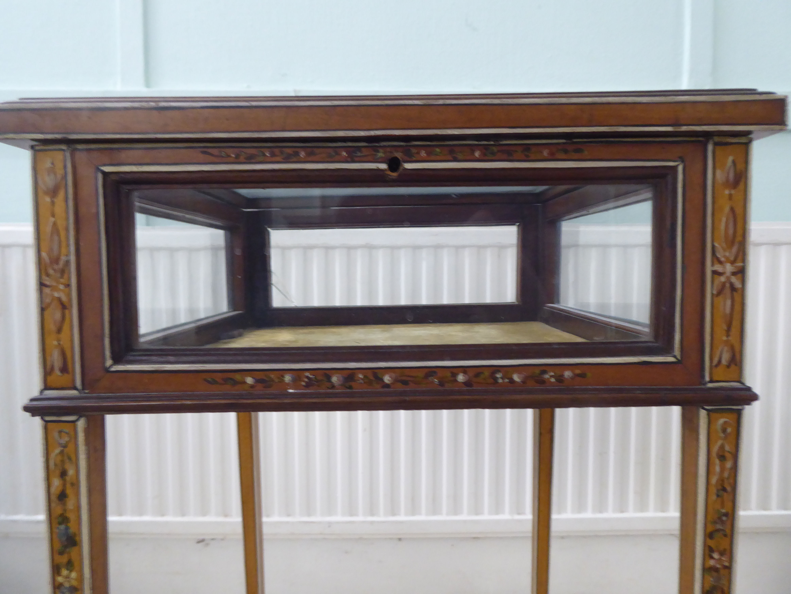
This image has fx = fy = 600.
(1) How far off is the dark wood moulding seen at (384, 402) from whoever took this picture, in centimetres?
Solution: It's 43 centimeters away.
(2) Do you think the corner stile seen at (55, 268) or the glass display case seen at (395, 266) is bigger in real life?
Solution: The glass display case is physically larger.
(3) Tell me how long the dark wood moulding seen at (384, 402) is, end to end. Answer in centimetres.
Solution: It comes to about 53 centimeters.
